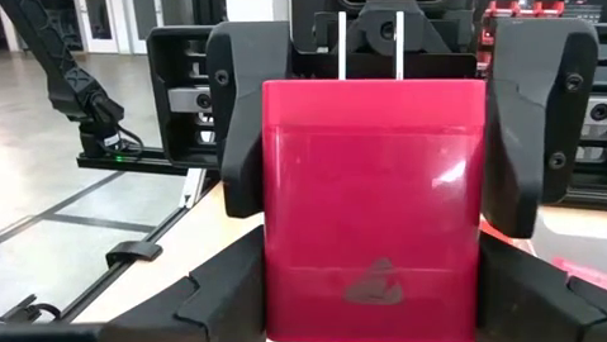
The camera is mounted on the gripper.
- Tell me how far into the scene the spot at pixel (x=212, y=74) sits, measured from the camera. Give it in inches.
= 5.6
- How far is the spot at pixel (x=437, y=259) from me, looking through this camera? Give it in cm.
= 8.0
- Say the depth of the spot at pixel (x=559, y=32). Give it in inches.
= 4.4
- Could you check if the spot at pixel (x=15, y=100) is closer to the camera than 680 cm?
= yes
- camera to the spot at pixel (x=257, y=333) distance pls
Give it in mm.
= 85
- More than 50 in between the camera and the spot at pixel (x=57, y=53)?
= no
